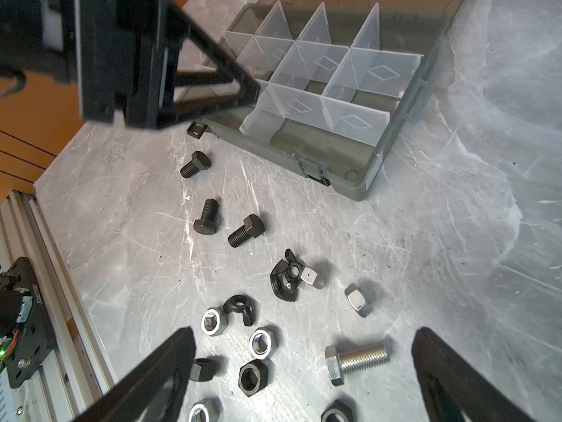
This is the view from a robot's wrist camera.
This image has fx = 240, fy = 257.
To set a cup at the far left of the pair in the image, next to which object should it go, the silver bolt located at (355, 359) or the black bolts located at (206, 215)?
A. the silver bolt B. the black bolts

B.

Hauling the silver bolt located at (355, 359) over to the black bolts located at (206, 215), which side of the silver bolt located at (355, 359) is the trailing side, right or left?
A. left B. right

B.

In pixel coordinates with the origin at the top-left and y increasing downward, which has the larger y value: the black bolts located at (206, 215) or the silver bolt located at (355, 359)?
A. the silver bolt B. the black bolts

A.

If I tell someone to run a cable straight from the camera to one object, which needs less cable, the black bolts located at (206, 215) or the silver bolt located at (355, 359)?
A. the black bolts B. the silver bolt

B.

